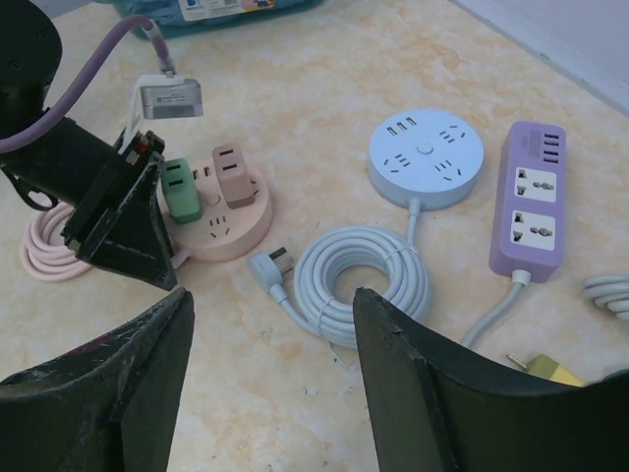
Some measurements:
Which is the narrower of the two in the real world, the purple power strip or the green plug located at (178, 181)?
the green plug
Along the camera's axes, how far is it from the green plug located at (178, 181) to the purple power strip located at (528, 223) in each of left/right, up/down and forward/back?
29.9 centimetres right, 3.7 centimetres down and 1.5 centimetres back
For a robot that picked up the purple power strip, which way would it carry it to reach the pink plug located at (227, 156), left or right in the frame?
left
